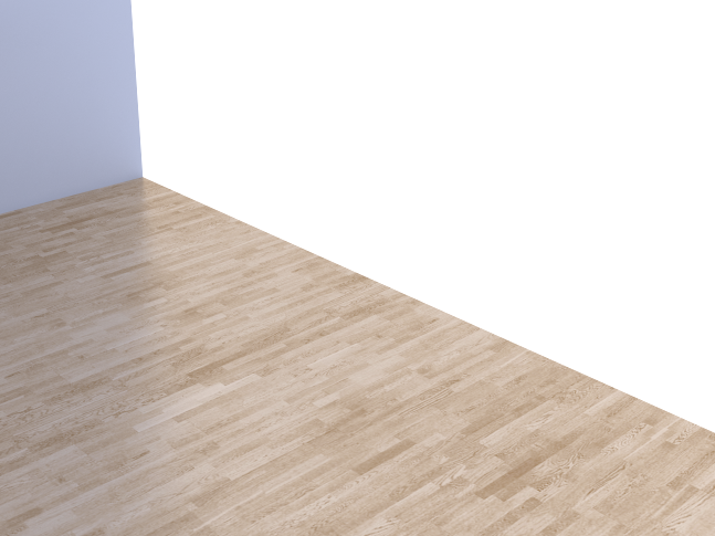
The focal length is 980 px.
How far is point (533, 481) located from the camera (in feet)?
7.82

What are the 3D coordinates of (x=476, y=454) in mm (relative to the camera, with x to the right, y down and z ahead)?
(291, 459, 2472)

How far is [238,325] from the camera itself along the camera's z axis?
3056 millimetres

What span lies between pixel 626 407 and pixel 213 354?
1159 mm

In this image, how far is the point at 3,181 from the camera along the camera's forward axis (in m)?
3.84

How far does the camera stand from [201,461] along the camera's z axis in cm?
241

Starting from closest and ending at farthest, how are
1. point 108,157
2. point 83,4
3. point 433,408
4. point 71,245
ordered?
point 433,408 < point 71,245 < point 83,4 < point 108,157

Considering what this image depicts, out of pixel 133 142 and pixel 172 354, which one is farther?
pixel 133 142

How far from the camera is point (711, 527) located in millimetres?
2251

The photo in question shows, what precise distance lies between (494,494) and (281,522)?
50 cm

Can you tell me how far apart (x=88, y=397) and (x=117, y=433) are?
205 mm

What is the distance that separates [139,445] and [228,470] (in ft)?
0.82

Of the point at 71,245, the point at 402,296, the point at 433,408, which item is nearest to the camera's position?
the point at 433,408

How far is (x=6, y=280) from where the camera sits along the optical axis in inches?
131

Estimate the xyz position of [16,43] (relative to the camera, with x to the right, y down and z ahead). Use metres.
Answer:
(-1.33, -0.87, 3.70)

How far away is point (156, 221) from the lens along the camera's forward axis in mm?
3834

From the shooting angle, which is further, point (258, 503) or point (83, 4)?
point (83, 4)

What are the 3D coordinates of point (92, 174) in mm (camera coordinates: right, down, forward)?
(-1139, -402, 4128)

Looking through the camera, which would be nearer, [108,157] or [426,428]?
[426,428]

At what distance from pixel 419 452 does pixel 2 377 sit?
120 centimetres

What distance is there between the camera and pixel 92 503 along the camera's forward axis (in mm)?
2249

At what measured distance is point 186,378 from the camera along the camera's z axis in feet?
9.05

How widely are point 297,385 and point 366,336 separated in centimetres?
35
